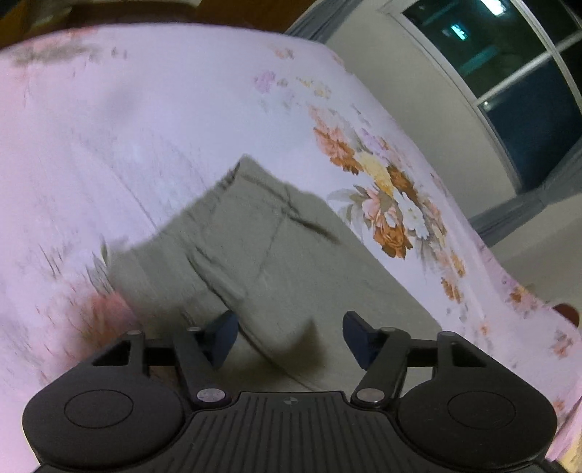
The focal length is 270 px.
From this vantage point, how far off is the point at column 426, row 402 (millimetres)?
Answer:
54 mm
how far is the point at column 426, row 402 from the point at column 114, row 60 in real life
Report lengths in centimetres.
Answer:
36.4 cm
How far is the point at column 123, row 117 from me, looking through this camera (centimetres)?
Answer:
18.4 cm
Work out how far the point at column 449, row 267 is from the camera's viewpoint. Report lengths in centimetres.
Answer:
56.4 cm
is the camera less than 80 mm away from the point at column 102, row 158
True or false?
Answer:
false
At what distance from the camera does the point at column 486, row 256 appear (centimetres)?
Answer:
105.6 cm
